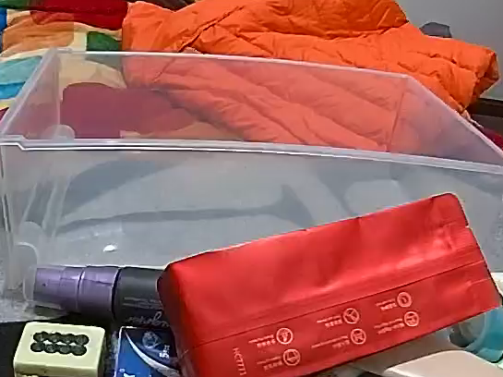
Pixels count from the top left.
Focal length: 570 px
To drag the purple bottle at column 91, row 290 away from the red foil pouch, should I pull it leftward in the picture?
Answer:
yes
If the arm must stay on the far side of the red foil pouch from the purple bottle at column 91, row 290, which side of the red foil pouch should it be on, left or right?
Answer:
right
